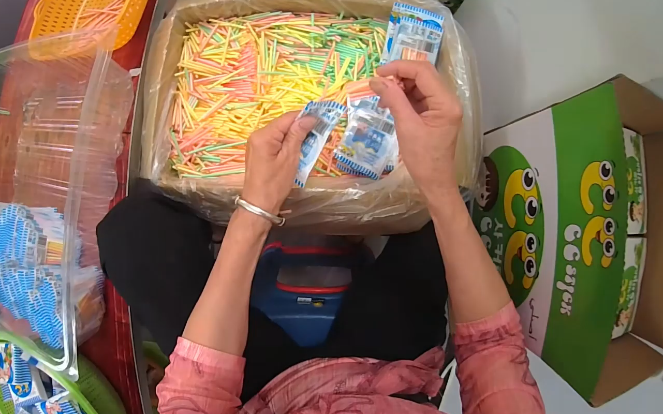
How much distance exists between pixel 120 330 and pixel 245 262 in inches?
11.28

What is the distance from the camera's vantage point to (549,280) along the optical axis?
1.007 ft

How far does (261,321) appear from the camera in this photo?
1.459 ft

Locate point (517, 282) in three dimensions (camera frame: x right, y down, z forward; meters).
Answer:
(0.260, 0.098, 0.380)

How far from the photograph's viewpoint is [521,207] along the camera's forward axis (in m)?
0.376

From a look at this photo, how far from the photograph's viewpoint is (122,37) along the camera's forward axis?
0.333 meters

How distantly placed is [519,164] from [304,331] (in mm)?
435

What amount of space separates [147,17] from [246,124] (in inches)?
9.46

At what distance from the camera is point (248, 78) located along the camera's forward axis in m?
0.436

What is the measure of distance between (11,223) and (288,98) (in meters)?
0.477

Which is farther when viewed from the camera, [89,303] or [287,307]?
[287,307]

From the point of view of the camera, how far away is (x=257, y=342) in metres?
0.420

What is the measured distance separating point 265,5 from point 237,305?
1.307 ft

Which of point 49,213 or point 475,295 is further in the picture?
point 49,213

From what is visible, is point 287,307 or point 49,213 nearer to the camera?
point 49,213

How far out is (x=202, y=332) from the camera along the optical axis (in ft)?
0.980

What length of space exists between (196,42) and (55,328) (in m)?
0.458

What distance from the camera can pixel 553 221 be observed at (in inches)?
12.11

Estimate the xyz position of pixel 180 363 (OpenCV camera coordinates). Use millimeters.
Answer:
(-154, 165, 280)

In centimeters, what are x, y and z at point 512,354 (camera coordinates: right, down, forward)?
(19.7, 14.9, 27.5)

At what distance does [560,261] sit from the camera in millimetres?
288
